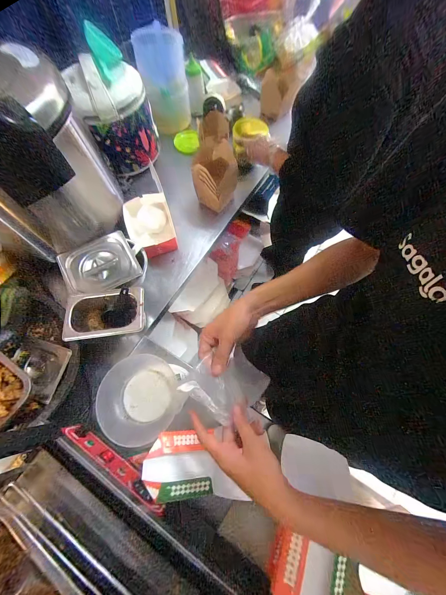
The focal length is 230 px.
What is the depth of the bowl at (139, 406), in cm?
48.4
